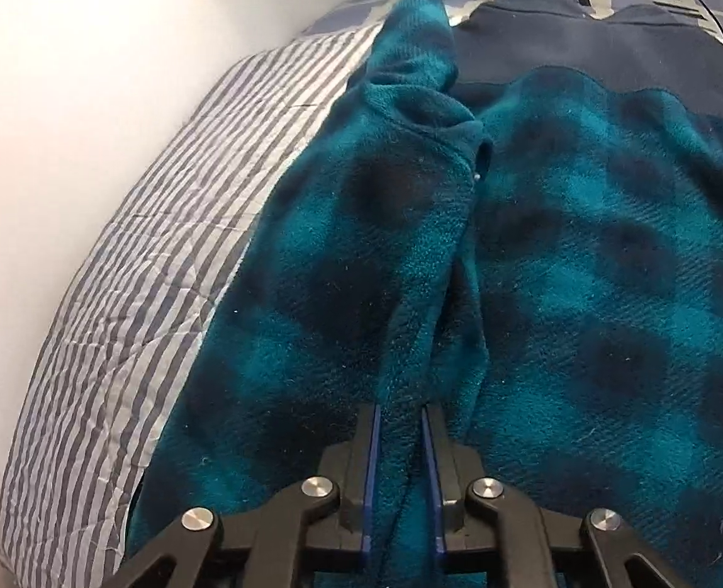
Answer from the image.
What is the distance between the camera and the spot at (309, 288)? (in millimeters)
123 millimeters

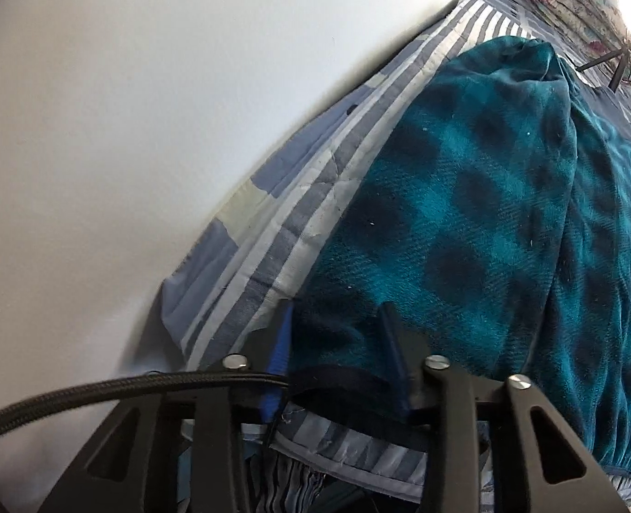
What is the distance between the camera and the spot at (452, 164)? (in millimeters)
153 millimeters

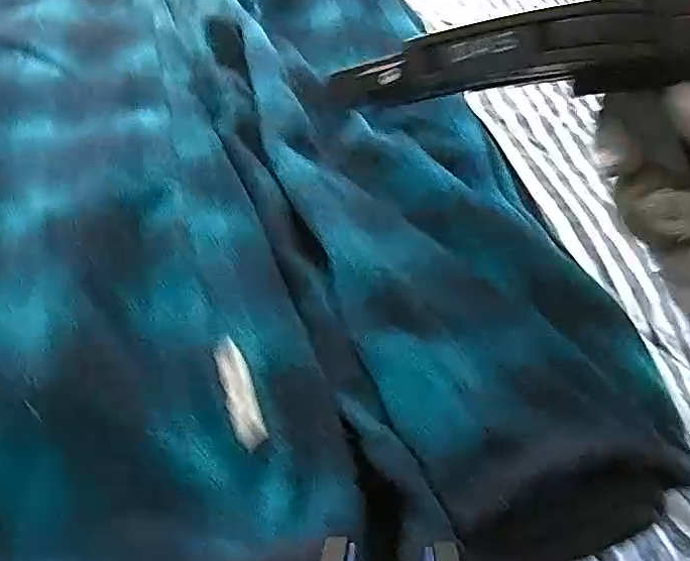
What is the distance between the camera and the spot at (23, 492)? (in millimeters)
137 millimeters

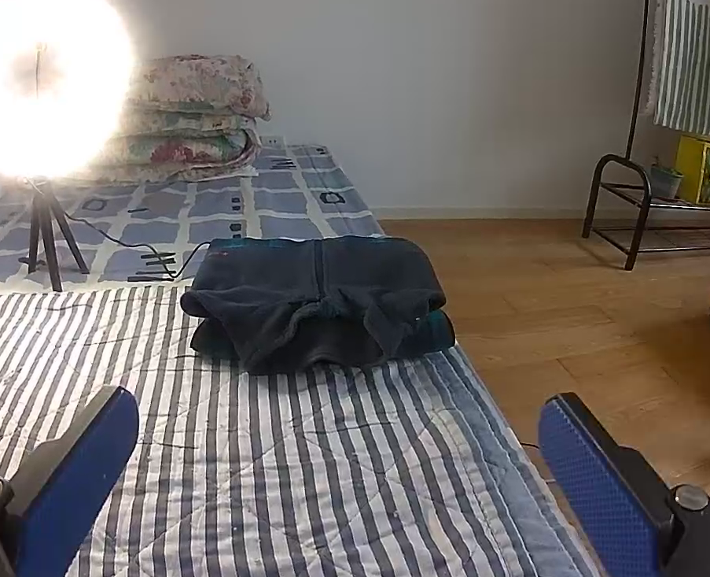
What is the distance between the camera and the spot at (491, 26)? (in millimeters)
1671 millimeters

